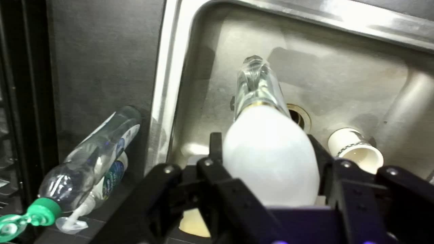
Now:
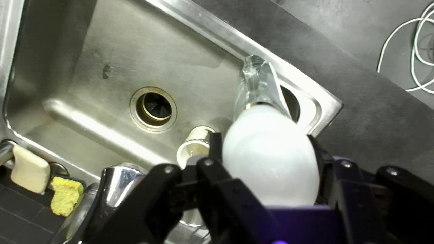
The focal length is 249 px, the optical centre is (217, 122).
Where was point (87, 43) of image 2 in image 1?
[212, 81]
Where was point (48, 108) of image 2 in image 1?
[185, 152]
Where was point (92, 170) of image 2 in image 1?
hidden
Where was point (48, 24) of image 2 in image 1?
[190, 74]
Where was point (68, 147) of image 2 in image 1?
hidden
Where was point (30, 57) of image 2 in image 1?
[180, 110]
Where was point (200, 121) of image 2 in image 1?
[338, 124]
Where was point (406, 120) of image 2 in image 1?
out of view
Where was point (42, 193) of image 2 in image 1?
hidden
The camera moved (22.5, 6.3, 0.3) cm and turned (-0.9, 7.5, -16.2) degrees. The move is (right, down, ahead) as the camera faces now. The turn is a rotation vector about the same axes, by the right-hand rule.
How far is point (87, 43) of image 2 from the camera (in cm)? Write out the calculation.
In image 1: (212, 81)
Lens distortion: small
With the camera's turn undone = (212, 81) rotated by (0.9, -7.5, 16.2) degrees = (192, 72)
Shift in x = 192 − 87 = 105 px
Pixels from centre = 192 − 217 = -25 px
Depth = (focal length × move right − pixels from centre × move ahead) / shift = (249 × 22.5 − (-25) × 0.3) / 105 = (5602.5 − (-7.5)) / 105 = 5610 / 105 = 53.4 cm
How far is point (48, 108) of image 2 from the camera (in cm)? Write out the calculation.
In image 1: (185, 152)
Lens distortion: small
With the camera's turn undone = (185, 152) rotated by (0.9, -7.5, 16.2) degrees = (145, 134)
Shift in x = 145 − 48 = 97 px
Pixels from centre = 145 − 217 = -72 px
Depth = (focal length × move right − pixels from centre × move ahead) / shift = (249 × 22.5 − (-72) × 0.3) / 97 = (5602.5 − (-21.6)) / 97 = 5624.1 / 97 = 58.0 cm
